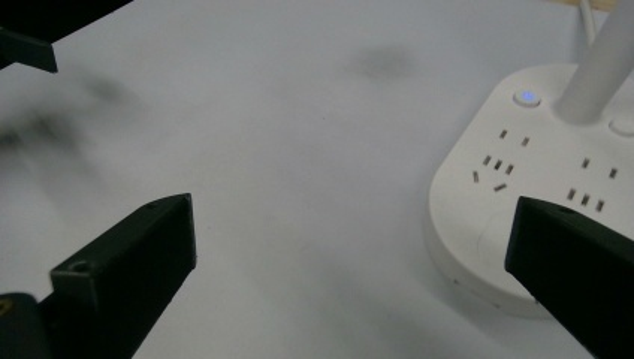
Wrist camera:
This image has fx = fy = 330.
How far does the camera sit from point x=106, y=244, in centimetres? 6.6 centimetres or so.
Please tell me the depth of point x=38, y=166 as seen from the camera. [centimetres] The depth is 30.9 centimetres.
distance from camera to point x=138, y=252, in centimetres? The depth is 6.7 centimetres.
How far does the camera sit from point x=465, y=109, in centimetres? Its depth is about 25.4 centimetres.
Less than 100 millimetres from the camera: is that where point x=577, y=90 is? nope
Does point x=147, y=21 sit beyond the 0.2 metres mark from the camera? yep
